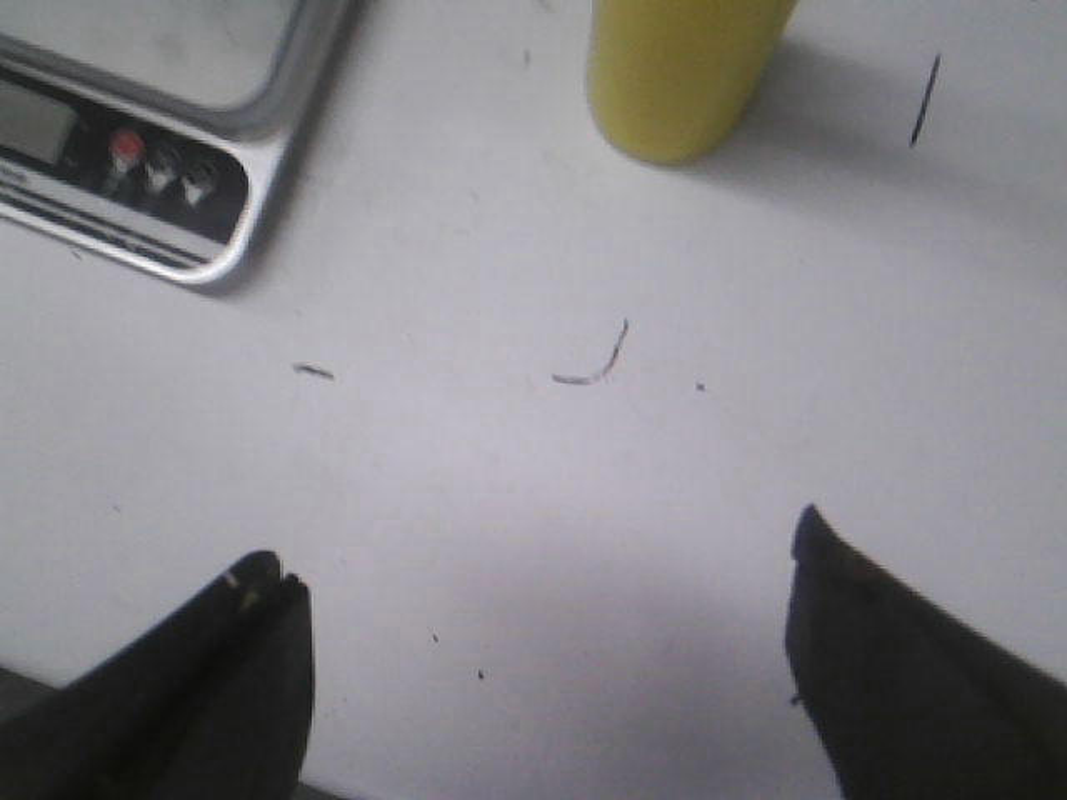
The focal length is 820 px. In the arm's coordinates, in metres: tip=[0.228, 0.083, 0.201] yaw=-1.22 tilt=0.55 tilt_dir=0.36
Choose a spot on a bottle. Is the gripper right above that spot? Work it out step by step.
Bottle: pixel (676, 65)
Where the gripper would land: (552, 565)
Offset right in the image: about 0.043 m
Offset up in the image: about 0.153 m
Image right, in the arm's axes = (cos(yaw), sin(yaw)) = (cos(-1.22), sin(-1.22)) = (0.344, -0.939)
Image up, in the arm's axes = (-sin(yaw), cos(yaw)) = (0.939, 0.344)
Move = offset right * image right + offset up * image up = 0.043 * (0.344, -0.939) + 0.153 * (0.939, 0.344) = (0.158, 0.012) m
Goal = tip + move = (0.228, 0.083) + (0.158, 0.012) = (0.386, 0.095) m
Length of the move = sqrt(0.158^2 + 0.012^2) = 0.158 m
Lined up (within 0.02 m)? 0.158 >= 0.02, so no
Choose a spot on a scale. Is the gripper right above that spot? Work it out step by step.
Scale: pixel (154, 112)
Where the gripper would land: (552, 565)
Offset right in the image: about -0.140 m
Offset up in the image: about 0.166 m
Image right, in the arm's axes = (cos(yaw), sin(yaw)) = (cos(-1.22), sin(-1.22)) = (0.344, -0.939)
Image up, in the arm's axes = (-sin(yaw), cos(yaw)) = (0.939, 0.344)
Move = offset right * image right + offset up * image up = -0.140 * (0.344, -0.939) + 0.166 * (0.939, 0.344) = (0.108, 0.189) m
Goal = tip + move = (0.228, 0.083) + (0.108, 0.189) = (0.336, 0.272) m
Length of the move = sqrt(0.108^2 + 0.189^2) = 0.218 m
Lined up (within 0.02 m)? 0.218 >= 0.02, so no
